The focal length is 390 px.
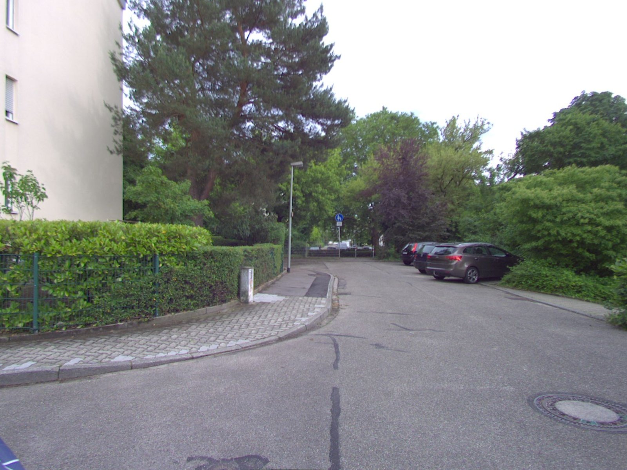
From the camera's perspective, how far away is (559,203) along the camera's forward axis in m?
13.1

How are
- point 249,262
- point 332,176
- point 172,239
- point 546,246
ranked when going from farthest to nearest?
point 332,176 → point 546,246 → point 249,262 → point 172,239

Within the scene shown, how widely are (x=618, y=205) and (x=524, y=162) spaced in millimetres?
18365

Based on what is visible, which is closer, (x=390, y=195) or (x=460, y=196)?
(x=390, y=195)

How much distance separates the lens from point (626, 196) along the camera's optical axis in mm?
14094

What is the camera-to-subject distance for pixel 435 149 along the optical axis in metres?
36.6

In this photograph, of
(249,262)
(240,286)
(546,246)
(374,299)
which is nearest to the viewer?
(240,286)

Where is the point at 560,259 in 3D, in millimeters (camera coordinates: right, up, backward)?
(8355, -806, -13819)

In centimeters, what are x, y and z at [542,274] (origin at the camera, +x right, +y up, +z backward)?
(755, -127, -1348)

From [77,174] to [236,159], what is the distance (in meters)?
6.51

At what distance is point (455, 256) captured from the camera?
14763 mm

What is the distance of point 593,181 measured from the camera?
1439cm

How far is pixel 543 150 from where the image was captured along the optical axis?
2855 centimetres

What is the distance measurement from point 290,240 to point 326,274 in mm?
2414

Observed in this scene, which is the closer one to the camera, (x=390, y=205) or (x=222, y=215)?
(x=222, y=215)

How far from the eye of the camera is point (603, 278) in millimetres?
13331

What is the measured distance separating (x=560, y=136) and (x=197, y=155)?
25.8 metres

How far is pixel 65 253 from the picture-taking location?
559 cm

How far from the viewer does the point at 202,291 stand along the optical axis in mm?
7103

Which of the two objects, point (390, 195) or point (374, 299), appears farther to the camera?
point (390, 195)

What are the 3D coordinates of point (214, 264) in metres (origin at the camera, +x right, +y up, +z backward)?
(-1.87, -0.54, -7.29)

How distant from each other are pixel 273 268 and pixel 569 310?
8.02m

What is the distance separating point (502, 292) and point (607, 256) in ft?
12.9
